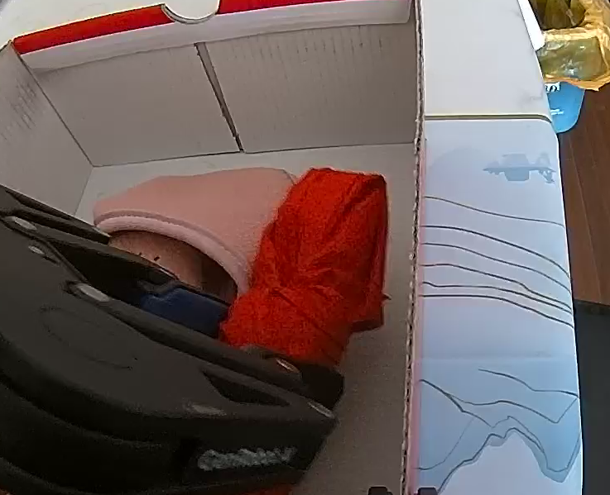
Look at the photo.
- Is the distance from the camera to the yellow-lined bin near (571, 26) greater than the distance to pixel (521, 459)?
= yes
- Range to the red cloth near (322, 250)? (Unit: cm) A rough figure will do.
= 21
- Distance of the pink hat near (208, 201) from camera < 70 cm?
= yes
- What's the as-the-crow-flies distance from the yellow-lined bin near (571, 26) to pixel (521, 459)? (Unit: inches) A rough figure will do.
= 47
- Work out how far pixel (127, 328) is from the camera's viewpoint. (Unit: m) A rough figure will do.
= 0.12
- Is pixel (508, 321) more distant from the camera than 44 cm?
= no
